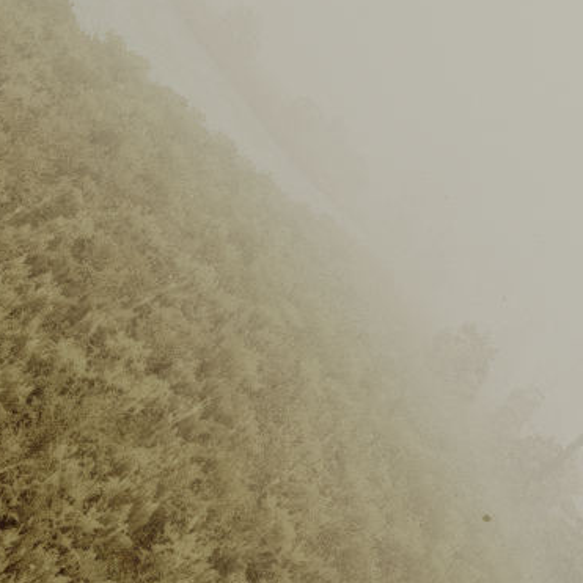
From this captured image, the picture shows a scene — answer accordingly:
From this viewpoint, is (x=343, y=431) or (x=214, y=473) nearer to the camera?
(x=214, y=473)

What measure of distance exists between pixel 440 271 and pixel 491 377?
934 centimetres

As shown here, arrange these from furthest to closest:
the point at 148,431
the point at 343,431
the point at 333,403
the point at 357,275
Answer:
1. the point at 357,275
2. the point at 333,403
3. the point at 343,431
4. the point at 148,431

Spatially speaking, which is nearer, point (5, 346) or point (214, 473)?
point (5, 346)

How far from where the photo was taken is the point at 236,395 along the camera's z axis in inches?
249

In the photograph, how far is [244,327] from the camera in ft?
26.6

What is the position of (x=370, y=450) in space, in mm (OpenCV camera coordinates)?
(1436, 2752, 8905)

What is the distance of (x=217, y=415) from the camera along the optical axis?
19.6 feet

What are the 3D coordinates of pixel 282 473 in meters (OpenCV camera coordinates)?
(-0.06, 2.00, 5.80)

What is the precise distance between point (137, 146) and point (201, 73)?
1444cm

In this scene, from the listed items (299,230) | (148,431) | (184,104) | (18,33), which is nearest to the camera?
(148,431)

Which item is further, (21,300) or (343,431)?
(343,431)

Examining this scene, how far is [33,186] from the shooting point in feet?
18.4

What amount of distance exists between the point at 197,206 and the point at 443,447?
9798 millimetres

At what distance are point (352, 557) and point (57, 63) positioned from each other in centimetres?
860

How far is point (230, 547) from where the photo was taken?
4.76m

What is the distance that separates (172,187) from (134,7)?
42.0 ft

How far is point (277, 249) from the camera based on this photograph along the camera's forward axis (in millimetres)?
11763

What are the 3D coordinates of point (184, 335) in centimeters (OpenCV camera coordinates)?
(-122, 50, 627)

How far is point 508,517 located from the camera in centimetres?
1462
